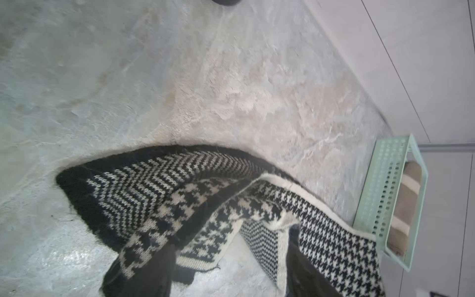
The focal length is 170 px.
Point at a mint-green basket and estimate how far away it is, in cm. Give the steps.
Position in the image: (396, 151)
Edge pixels: (381, 250), (402, 136)
Apparent size = sqrt((402 - 381)^2 + (250 - 136)^2) = 116 px
Actual size ≈ 31.7 cm
Distance from the camera = focal length * actual size / apparent size = 170 * 31.7 / 116 = 46.5 cm
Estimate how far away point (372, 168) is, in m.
0.522
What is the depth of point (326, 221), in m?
0.417
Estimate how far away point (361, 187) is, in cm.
51.4
